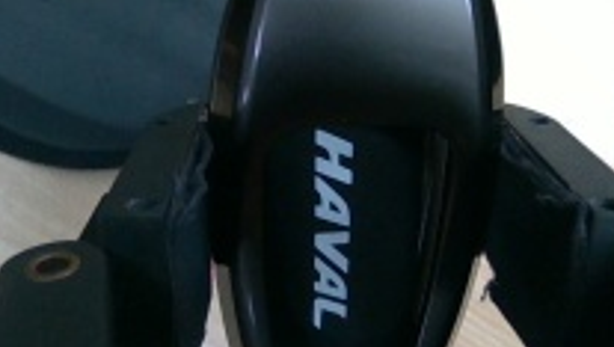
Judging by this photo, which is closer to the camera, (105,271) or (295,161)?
(105,271)

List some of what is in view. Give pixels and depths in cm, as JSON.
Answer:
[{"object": "black glossy car key fob", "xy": [351, 206], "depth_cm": 9.3}]

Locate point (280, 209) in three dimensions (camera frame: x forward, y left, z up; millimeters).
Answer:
(93, 4, -5)

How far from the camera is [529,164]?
0.283 ft

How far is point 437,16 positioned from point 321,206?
0.031m

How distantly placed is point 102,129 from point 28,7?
51mm

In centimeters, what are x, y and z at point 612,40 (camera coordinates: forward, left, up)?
(25.0, -11.9, 5.2)

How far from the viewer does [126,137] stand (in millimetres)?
238

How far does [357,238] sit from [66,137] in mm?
172

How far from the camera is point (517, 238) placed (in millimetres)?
88

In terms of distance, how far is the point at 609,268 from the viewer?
0.074 metres

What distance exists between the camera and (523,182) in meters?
0.085

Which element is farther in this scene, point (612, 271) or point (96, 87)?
point (96, 87)

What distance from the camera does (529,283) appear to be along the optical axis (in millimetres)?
85

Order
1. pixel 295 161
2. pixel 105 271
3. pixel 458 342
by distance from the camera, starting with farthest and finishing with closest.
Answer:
pixel 458 342 → pixel 295 161 → pixel 105 271

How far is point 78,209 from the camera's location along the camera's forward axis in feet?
0.795

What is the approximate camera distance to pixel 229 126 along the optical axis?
9.0 cm
